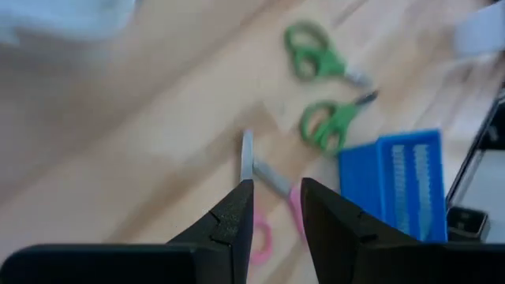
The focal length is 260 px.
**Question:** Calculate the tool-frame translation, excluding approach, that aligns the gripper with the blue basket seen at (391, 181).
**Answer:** 15.6 centimeters right, 9.2 centimeters down.

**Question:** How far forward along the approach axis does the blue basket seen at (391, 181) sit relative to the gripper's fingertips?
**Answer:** 17.9 centimeters.

